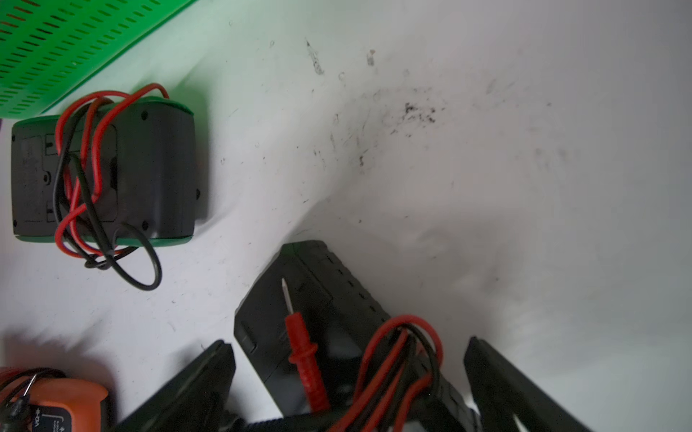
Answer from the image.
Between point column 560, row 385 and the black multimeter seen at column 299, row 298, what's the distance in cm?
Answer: about 12.1 centimetres
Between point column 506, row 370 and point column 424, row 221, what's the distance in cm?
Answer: about 6.4 centimetres
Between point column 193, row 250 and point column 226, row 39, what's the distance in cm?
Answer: about 13.2 centimetres
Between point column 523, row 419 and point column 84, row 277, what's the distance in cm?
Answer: about 30.3 centimetres
